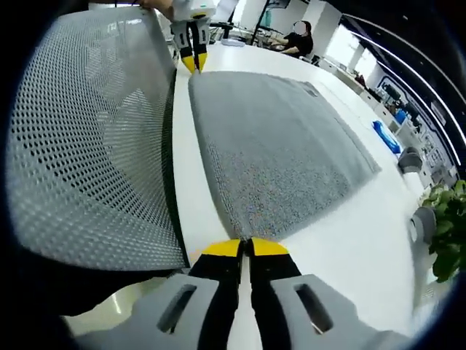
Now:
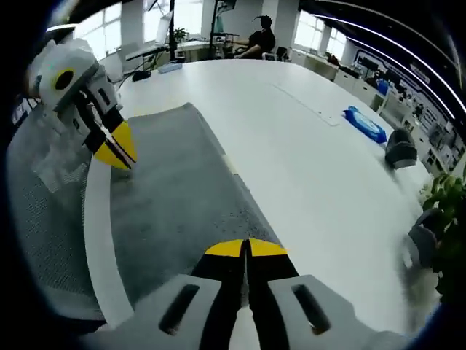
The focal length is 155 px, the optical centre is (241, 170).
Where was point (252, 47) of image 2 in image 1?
[291, 47]
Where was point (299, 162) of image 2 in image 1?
[354, 139]
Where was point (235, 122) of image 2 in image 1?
[311, 101]
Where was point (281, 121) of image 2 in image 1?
[338, 112]
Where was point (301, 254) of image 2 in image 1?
[366, 189]
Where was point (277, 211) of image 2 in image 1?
[350, 160]
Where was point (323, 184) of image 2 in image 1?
[367, 157]
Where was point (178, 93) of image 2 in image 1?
[256, 65]
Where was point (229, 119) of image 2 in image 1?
[307, 97]
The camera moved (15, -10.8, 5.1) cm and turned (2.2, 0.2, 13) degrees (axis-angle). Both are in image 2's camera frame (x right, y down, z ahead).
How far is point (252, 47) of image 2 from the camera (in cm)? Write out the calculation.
Match in image 1: (291, 47)
Lens distortion: too large to triangulate
Depth ≈ 168.8 cm
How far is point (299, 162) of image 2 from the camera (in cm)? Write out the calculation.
Match in image 1: (354, 139)
Lens distortion: too large to triangulate
Depth ≈ 24.6 cm
